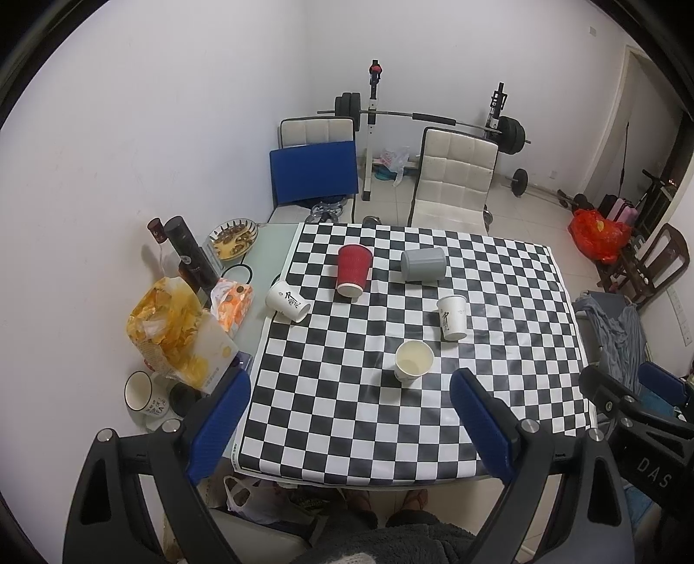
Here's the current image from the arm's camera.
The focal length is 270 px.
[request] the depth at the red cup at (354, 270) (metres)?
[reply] Depth: 0.654 metres.
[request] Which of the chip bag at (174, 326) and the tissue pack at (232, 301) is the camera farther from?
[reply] The tissue pack is more distant.
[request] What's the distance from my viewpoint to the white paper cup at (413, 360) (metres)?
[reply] Estimated at 0.506 metres.
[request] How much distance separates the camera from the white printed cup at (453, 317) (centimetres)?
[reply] It's 58.5 centimetres away.
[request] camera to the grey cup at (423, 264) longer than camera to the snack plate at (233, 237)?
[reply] no
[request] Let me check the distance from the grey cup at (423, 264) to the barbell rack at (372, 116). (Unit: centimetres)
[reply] I get 175.0 centimetres.
